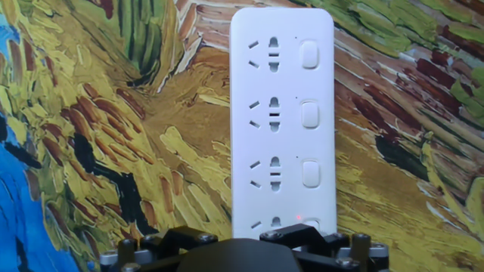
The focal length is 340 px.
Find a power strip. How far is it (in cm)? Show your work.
Pixel: (281, 37)
Opposite edges: (230, 123), (333, 121)
Size in pixels = √((333 - 230)² + (123 - 121)²) = 103 px
Physical size ≈ 7.2 cm
Distance from the camera = focal length · physical size / size in pixels = 340 · 7.2 / 103 = 23.8 cm
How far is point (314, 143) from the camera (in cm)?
23.9
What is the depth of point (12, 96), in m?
0.250
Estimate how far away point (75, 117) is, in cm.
25.4
